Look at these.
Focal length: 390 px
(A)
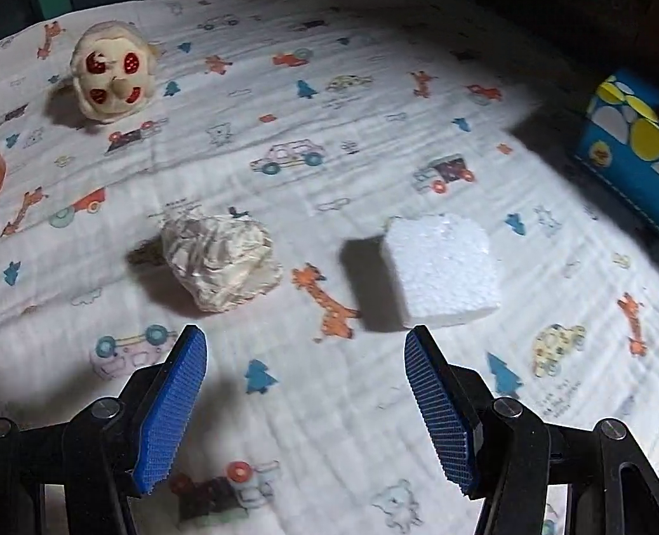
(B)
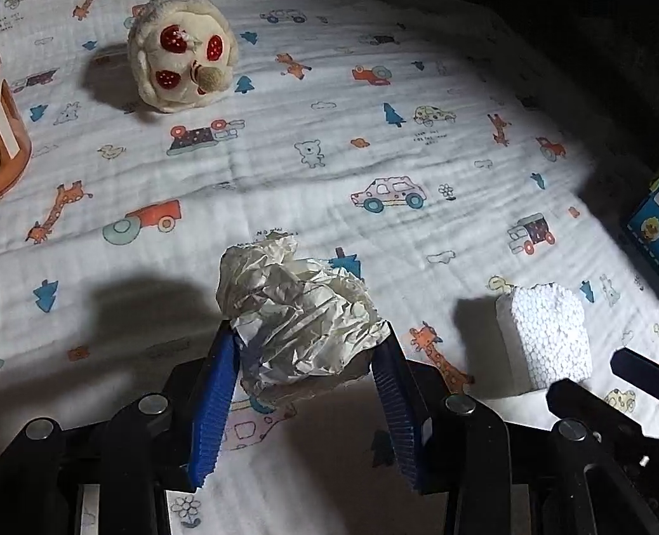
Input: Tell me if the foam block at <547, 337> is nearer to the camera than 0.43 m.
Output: Yep
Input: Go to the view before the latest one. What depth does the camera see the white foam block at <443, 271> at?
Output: Somewhere near 0.204 m.
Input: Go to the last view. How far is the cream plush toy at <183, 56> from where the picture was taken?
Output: About 0.212 m from the camera.
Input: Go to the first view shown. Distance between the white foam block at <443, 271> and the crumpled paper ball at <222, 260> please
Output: About 0.114 m.
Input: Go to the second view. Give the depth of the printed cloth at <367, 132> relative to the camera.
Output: The printed cloth at <367, 132> sits about 0.290 m away.
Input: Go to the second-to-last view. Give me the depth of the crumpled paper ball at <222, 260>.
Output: Around 0.170 m.
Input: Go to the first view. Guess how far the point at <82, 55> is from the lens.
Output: The camera is 0.234 m from the point at <82, 55>.
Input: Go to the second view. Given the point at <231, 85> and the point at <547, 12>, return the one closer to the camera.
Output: It looks like the point at <231, 85> is nearer.
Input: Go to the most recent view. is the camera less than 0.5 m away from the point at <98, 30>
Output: Yep
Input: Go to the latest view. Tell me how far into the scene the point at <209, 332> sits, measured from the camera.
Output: Roughly 0.183 m.
